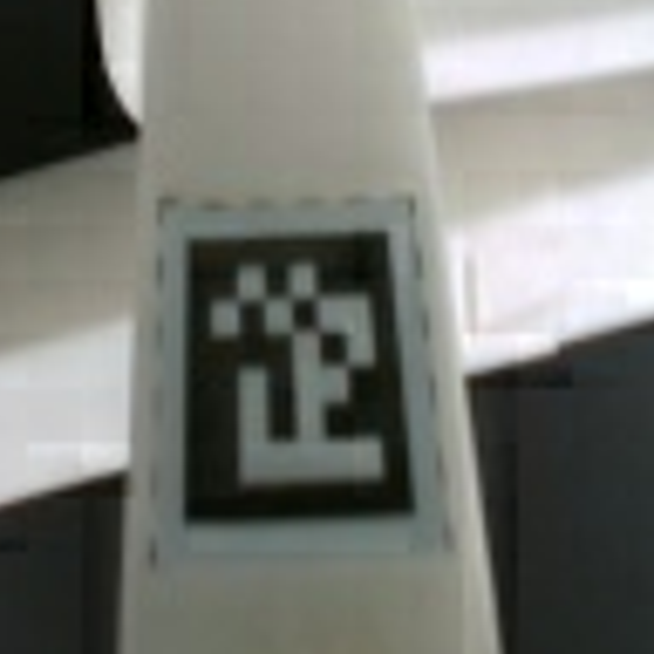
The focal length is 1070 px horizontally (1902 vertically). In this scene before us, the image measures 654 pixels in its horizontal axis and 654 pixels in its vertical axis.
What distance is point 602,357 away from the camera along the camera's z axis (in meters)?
0.25

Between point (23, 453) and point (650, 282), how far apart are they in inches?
4.60

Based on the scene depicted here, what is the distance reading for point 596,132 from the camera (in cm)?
19.4

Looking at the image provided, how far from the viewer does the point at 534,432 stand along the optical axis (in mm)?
252

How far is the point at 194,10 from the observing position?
0.10 metres

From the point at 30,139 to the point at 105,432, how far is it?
3.7 centimetres

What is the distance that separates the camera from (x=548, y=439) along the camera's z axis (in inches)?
9.99

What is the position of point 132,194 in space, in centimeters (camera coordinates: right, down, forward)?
(-3.7, -1.4, 20.4)

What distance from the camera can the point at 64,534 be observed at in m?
0.25

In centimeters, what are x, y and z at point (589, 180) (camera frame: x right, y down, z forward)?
(4.6, -1.5, 19.2)

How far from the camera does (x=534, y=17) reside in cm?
19.0

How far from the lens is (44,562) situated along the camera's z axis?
0.819 ft

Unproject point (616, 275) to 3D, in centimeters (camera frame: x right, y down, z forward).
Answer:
(5.2, -0.5, 19.9)

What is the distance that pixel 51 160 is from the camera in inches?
8.25

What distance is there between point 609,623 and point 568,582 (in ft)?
0.05
